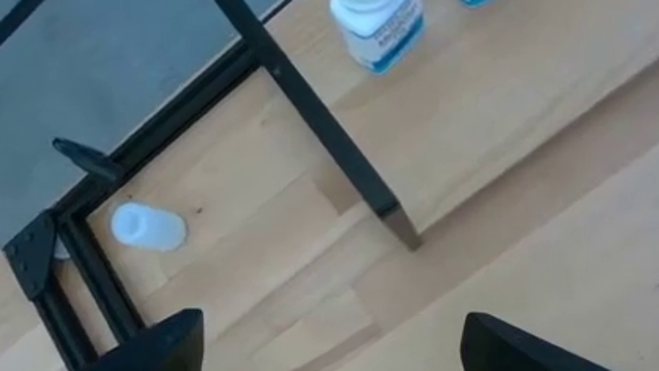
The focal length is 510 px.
Hit the white bottle at (x=148, y=228) from its right side, as seen in the image: would it move toward the picture's middle?
=> no
If the white bottle at (x=148, y=228) slides right in the image, does the sideways gap between it and the small whitish medicine bottle at (x=376, y=7) get smaller?
=> yes
